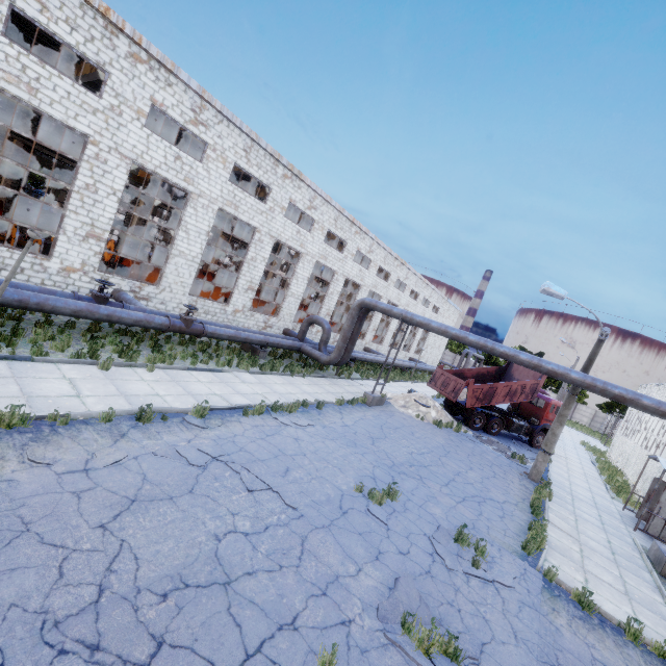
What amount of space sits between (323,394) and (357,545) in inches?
383

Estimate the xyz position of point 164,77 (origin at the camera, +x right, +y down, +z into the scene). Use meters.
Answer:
(-7.22, -10.98, 14.31)

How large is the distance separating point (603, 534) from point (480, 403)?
8957 millimetres

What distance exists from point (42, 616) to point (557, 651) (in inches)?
317

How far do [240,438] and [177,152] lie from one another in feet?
46.0

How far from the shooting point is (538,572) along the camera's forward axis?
827 cm

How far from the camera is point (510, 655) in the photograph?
5543 millimetres

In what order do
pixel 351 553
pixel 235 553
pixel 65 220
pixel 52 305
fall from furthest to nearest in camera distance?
1. pixel 65 220
2. pixel 52 305
3. pixel 351 553
4. pixel 235 553

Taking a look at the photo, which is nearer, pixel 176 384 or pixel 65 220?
pixel 176 384

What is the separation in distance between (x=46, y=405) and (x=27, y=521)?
3499 millimetres

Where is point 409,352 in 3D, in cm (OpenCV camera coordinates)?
(1079, 272, 4697)

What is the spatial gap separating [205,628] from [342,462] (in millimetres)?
6177

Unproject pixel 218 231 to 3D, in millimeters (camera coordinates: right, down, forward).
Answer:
(-12895, -11378, 37344)

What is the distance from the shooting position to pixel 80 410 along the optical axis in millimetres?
7562

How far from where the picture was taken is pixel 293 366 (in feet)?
57.3

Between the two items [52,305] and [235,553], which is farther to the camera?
[52,305]

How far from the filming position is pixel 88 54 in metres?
12.3

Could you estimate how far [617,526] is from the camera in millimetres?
14078

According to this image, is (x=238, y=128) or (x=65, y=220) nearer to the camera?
(x=65, y=220)

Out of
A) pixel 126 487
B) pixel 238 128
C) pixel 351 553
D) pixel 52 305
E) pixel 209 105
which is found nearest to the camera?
pixel 126 487

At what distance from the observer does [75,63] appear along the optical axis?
1814 centimetres

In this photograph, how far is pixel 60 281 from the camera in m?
14.0

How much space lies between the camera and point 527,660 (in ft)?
18.3
